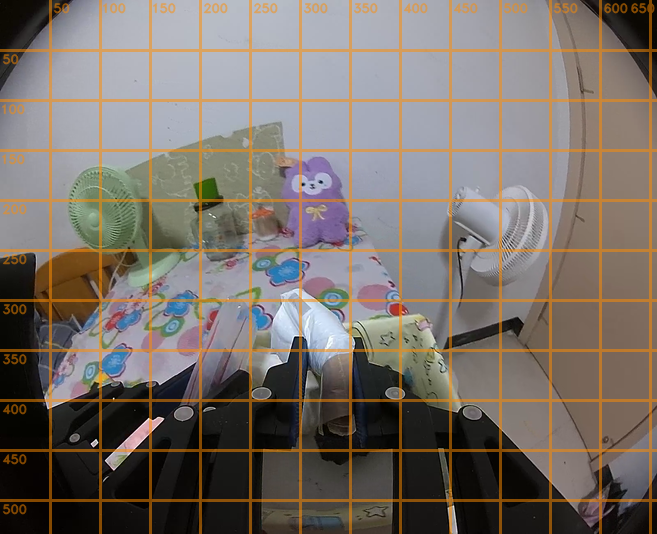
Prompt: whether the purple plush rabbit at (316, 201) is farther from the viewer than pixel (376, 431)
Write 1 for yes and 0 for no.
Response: 1

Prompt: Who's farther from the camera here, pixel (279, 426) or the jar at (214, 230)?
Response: jar at (214, 230)

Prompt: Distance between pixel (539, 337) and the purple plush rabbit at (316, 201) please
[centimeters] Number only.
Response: 123.3

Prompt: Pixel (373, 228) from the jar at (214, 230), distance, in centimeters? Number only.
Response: 43.6

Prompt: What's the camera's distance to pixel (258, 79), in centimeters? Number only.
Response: 45.3

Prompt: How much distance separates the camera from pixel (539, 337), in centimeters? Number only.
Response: 90.7

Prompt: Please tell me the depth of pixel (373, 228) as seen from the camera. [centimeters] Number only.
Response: 71.4

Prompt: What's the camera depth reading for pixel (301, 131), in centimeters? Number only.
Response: 54.8

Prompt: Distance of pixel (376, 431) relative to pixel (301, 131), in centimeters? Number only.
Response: 64.1

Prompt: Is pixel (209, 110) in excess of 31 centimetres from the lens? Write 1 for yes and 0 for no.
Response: 1

